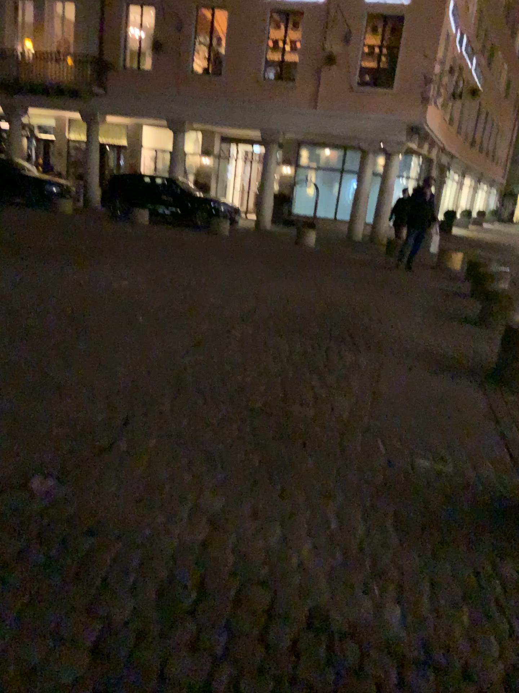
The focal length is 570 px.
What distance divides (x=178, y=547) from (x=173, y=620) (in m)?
0.32

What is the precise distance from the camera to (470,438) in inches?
122

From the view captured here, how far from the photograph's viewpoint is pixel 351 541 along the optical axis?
200 cm

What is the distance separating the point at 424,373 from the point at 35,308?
9.64ft

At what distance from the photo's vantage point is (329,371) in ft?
13.0

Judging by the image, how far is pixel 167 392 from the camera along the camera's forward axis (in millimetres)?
3129

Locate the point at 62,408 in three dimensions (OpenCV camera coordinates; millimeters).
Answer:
(-932, 331, 2725)

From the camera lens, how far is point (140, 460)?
2.35 m

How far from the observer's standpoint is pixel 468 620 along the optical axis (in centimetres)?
169

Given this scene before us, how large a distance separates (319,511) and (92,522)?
32.4 inches

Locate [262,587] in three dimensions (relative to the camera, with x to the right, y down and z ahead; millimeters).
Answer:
(11, 738, 1706)

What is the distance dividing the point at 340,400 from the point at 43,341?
6.23 ft

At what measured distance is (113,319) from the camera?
4.34 m

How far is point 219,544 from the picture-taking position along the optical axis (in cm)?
188

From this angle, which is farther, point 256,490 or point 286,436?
point 286,436

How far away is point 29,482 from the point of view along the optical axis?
208 centimetres

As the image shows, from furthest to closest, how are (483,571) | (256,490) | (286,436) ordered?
(286,436), (256,490), (483,571)

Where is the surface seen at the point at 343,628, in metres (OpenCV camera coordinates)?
(0.23, 0.80, 1.59)

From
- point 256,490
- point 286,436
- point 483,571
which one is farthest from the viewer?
point 286,436

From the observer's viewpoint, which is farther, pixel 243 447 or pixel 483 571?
pixel 243 447

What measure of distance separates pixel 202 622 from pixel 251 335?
3.09 meters

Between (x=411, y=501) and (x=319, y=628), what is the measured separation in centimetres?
88

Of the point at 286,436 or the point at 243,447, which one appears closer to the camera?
the point at 243,447
